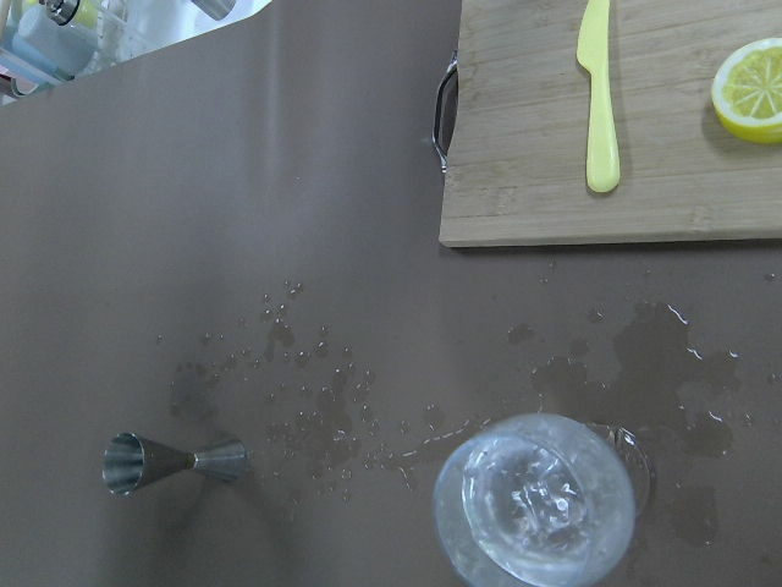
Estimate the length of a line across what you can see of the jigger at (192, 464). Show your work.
Physical size ~ 12.4 cm
Edge pixels: (104, 464), (247, 464)
Size in pixels = 247 - 104 = 143 px
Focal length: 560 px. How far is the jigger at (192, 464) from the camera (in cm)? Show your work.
Distance from the camera = focal length * physical size / size in pixels = 560 * 12.4 / 143 = 48.6 cm
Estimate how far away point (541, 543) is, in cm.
22.1
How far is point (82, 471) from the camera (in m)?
0.637
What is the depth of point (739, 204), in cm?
35.7
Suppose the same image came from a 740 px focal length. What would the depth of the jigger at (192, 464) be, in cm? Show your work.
Distance from the camera = focal length * physical size / size in pixels = 740 * 12.4 / 143 = 64.2 cm
